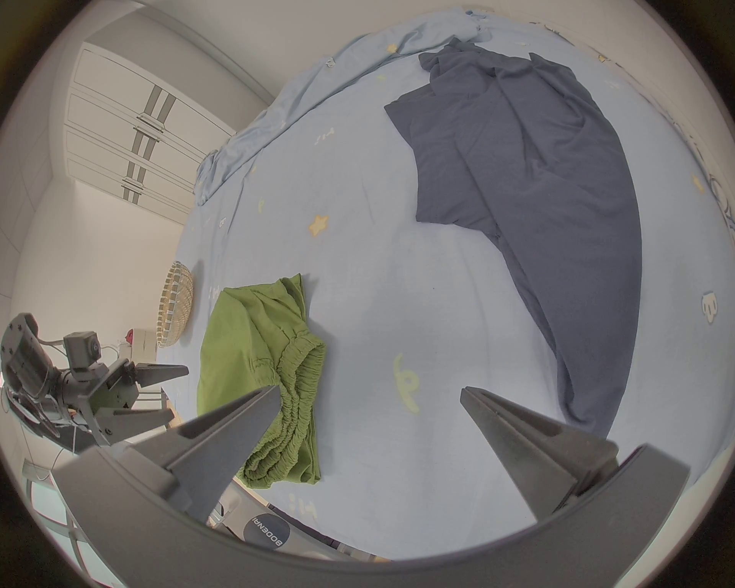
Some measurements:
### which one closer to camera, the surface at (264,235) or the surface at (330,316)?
The surface at (330,316)

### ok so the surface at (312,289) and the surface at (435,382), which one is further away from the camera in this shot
The surface at (312,289)

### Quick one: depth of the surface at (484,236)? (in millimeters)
160 millimetres

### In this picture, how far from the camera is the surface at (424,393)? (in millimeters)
155 millimetres

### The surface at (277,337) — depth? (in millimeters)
205 millimetres

